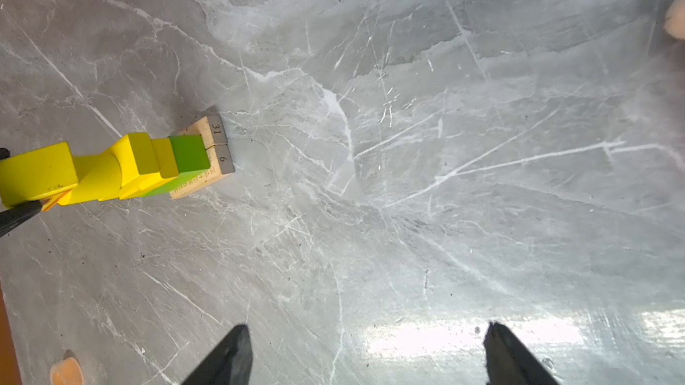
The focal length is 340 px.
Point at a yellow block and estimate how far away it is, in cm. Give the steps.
Position in the image: (33, 175)
Edges: (29, 151), (42, 198)
Size in the image = sqrt((42 - 29)^2 + (198 - 151)^2) = 49 px
Physical size: about 2.8 cm
Distance from the camera = focal length * physical size / size in the image = 340 * 2.8 / 49 = 19.4 cm
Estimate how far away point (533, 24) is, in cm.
18.4
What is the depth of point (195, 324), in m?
0.337
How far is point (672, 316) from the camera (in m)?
0.166
